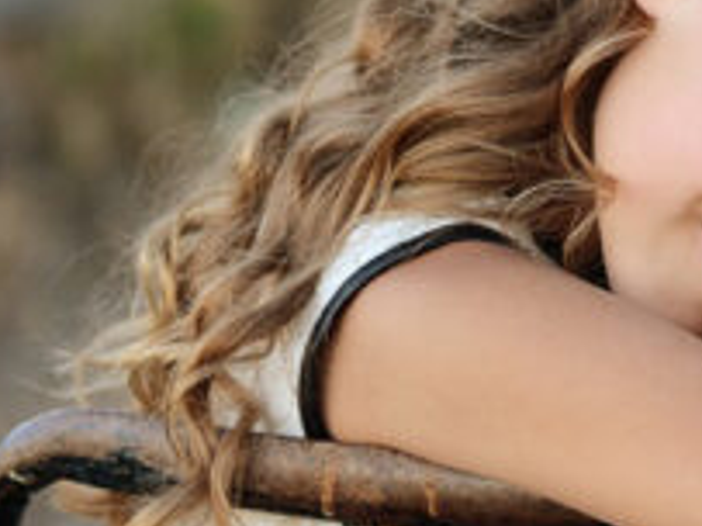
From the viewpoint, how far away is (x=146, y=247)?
5.48 feet

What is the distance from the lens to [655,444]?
1.21 meters

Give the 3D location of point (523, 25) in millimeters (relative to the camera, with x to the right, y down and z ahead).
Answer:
(134, -184, 1642)

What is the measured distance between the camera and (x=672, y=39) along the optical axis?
4.82ft

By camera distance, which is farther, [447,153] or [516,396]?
[447,153]

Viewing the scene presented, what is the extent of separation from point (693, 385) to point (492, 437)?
129mm

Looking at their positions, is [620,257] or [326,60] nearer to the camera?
[620,257]

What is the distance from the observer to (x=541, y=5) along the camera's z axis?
1642mm

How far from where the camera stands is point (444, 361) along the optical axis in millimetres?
1281

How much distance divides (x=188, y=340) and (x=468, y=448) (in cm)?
28

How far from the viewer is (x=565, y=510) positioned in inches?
45.5

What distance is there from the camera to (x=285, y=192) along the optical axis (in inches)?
61.5

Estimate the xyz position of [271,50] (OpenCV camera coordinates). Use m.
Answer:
(-0.20, -0.53, 5.26)

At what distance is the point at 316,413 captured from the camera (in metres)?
1.34

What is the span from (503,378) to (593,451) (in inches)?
2.9

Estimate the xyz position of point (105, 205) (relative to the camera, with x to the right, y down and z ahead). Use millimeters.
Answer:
(-556, -129, 4857)

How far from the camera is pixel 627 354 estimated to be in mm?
1238

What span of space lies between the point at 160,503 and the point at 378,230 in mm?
256

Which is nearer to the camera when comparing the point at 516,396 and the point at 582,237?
the point at 516,396

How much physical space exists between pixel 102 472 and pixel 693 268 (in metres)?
0.43

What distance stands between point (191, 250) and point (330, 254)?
0.69 ft
